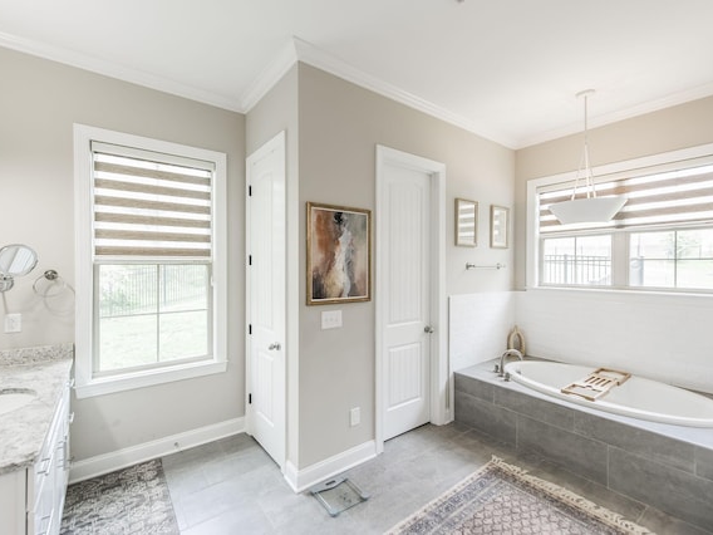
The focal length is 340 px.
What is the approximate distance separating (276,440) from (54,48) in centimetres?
291

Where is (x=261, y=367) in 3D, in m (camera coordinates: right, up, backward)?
(-0.74, -0.77, -2.59)

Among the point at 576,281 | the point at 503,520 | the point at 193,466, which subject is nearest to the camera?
the point at 503,520

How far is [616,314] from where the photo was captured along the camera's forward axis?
10.2 ft

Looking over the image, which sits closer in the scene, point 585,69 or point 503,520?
point 503,520

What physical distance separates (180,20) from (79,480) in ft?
9.45

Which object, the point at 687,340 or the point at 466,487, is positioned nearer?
the point at 466,487

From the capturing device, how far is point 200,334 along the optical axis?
2664 millimetres

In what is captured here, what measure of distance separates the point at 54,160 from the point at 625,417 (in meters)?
4.02

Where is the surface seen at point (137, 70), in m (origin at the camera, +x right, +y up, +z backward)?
(-1.53, 1.37, -2.29)

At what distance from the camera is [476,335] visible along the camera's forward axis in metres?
3.34

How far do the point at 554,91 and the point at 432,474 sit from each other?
3.00m

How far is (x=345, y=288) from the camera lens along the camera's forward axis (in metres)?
2.34

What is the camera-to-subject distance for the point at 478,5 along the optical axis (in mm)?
1799

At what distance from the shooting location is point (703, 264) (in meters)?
2.80

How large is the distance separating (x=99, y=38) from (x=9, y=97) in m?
0.65

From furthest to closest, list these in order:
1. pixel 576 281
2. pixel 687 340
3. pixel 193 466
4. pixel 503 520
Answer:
pixel 576 281, pixel 687 340, pixel 193 466, pixel 503 520

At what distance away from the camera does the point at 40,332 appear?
6.69 ft

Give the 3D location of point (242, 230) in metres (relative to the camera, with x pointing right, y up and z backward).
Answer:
(-0.96, 0.31, -2.80)

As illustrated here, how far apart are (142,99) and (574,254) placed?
4.02m

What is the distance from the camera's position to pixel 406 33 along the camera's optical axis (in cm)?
200

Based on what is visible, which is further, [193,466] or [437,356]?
[437,356]

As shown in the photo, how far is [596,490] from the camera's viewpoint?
7.28 ft
